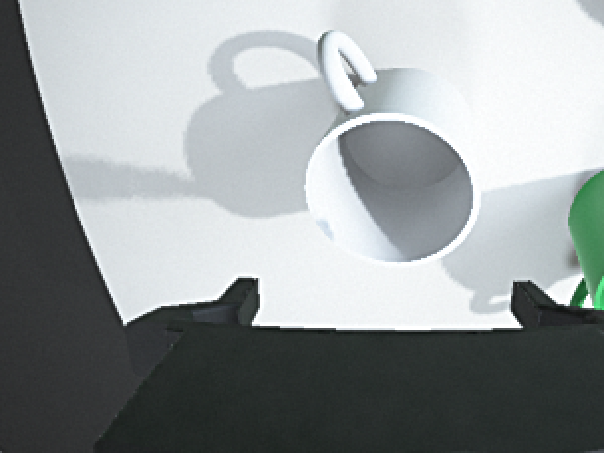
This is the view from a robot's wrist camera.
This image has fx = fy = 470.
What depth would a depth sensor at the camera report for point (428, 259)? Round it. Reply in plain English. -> Its depth is about 9 inches.
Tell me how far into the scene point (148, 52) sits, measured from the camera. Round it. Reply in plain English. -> The depth is 12 inches.
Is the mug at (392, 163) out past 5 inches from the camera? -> yes
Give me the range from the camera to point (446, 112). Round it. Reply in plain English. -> Close to 8 inches.
